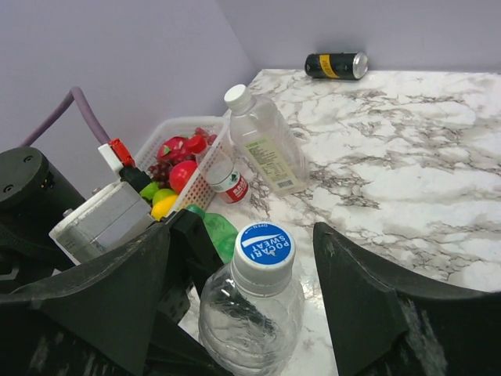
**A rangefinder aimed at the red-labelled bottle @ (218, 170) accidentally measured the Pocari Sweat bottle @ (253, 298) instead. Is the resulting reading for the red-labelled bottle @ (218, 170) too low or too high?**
too low

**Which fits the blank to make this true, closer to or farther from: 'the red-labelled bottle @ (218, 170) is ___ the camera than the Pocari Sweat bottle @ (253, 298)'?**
farther from

